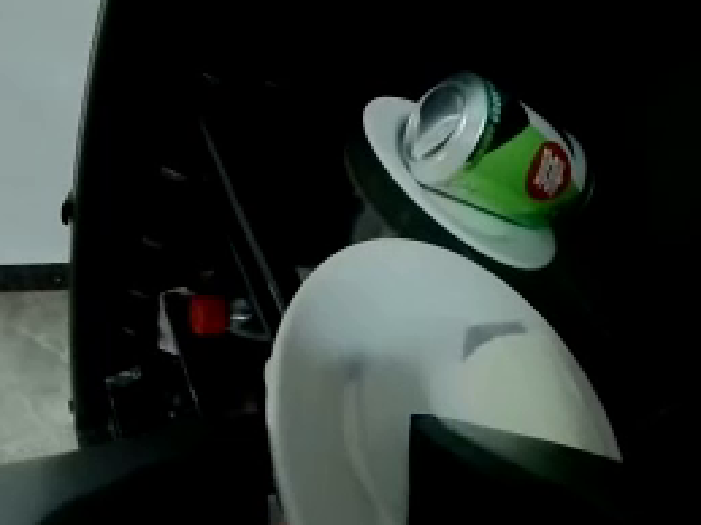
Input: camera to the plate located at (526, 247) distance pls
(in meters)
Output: approximately 0.224 meters
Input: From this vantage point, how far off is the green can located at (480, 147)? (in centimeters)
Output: approximately 19.4 centimeters
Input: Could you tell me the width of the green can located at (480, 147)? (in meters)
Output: approximately 0.061 meters
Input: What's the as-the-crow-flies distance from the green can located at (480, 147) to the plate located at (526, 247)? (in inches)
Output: approximately 2.8 inches
